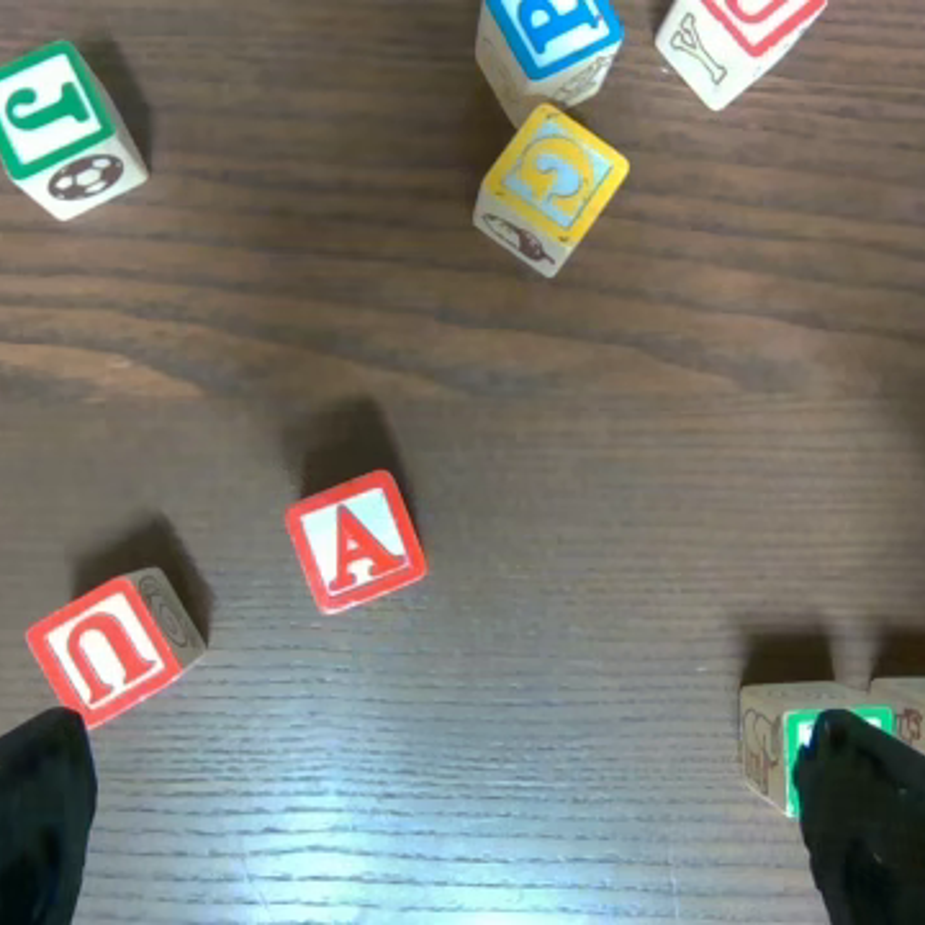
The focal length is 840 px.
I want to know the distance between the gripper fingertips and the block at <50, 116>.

201 mm

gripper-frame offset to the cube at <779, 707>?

right 93 mm, down 86 mm, forward 103 mm

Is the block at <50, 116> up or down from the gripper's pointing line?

up

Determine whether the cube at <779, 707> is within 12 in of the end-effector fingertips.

yep

